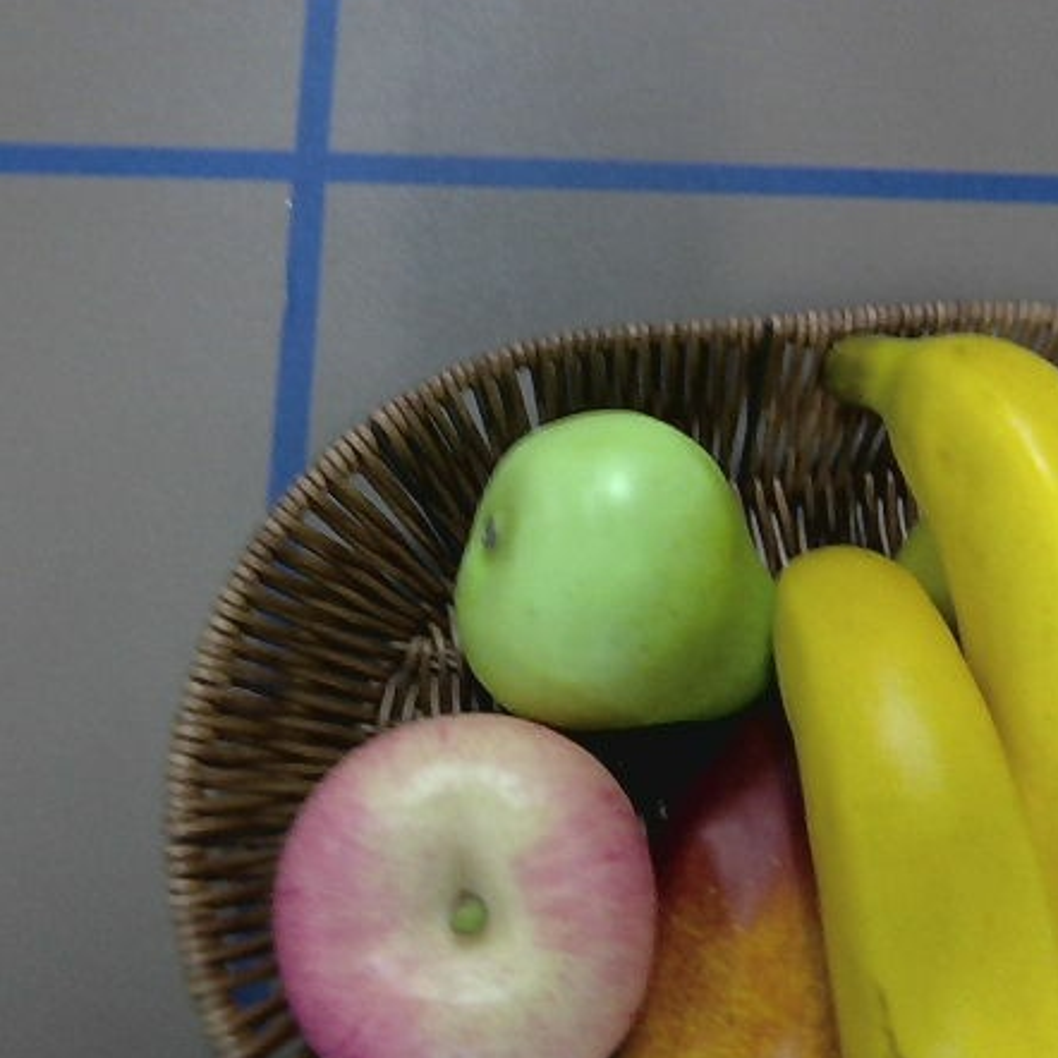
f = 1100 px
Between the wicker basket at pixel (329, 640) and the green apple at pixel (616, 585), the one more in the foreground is the green apple.
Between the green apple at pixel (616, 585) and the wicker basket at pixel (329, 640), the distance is 8.5 centimetres.
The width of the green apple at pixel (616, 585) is 7.1 centimetres.
